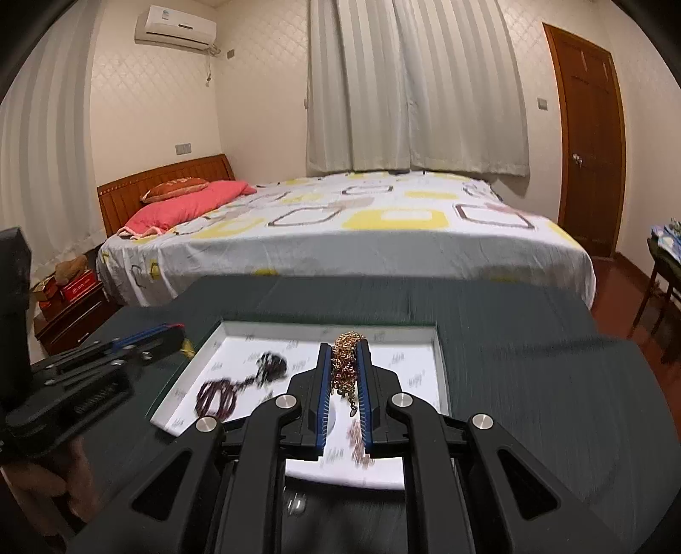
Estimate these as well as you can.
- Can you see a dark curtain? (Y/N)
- N
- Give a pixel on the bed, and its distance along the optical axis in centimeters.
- (x=341, y=230), 58.8 cm
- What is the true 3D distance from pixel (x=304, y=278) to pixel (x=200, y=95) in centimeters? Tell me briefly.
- Around 225.9 cm.
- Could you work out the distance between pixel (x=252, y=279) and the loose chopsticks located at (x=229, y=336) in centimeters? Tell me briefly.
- I don't see any loose chopsticks in this image.
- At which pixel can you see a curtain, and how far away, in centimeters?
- (x=413, y=85), 136.8 cm
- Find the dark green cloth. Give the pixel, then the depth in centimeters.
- (x=511, y=362), 27.7 cm
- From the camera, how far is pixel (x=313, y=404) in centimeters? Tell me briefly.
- It's about 8.2 cm away.
